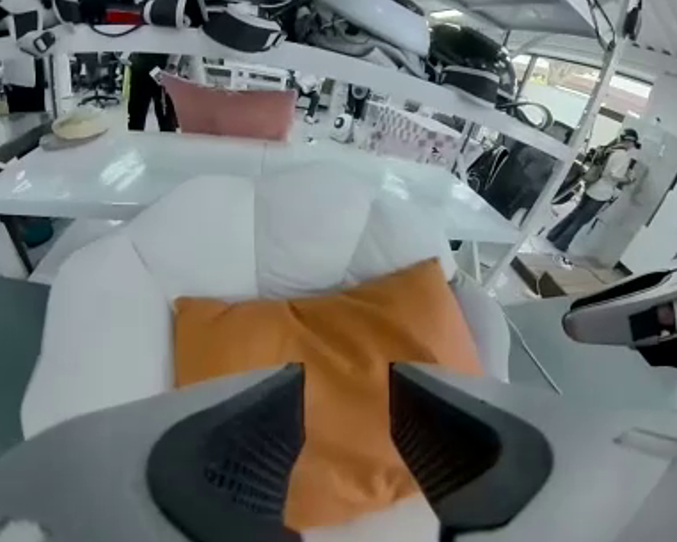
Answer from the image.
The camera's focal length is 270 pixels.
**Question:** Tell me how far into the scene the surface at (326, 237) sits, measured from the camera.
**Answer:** It's about 53.3 cm away.

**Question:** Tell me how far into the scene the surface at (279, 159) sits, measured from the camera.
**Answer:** It's about 94.7 cm away.

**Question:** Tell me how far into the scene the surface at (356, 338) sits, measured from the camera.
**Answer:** It's about 41.6 cm away.

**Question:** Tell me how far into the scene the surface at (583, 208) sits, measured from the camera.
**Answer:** It's about 243.0 cm away.

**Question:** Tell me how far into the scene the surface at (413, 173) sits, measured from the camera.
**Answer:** It's about 114.4 cm away.

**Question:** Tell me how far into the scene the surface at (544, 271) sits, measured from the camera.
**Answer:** It's about 186.7 cm away.

